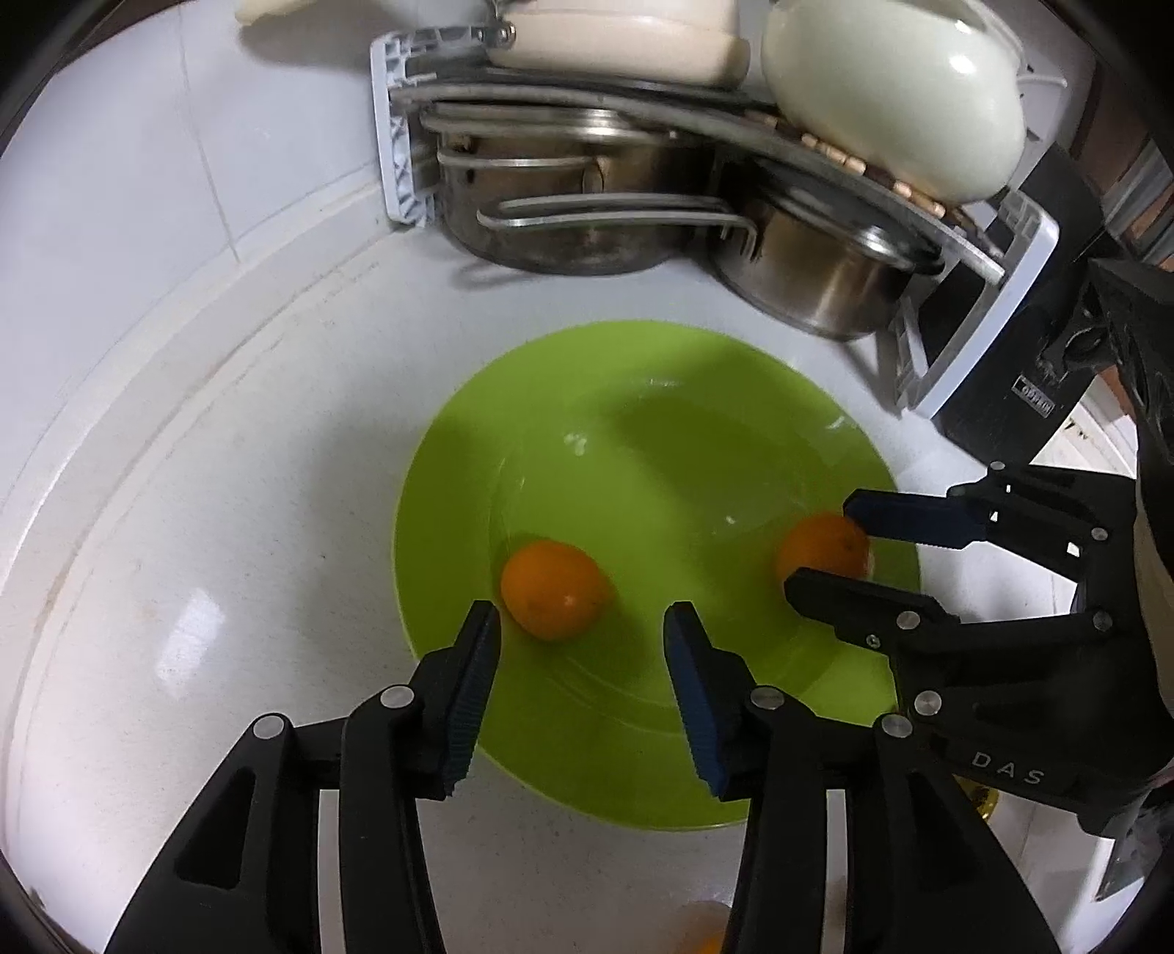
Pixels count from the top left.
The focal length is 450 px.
The smaller orange at (556, 591) is roughly 0.034 metres across.
Of the green plate and the smaller orange at (556, 591), the one in front from the camera's view is the smaller orange.
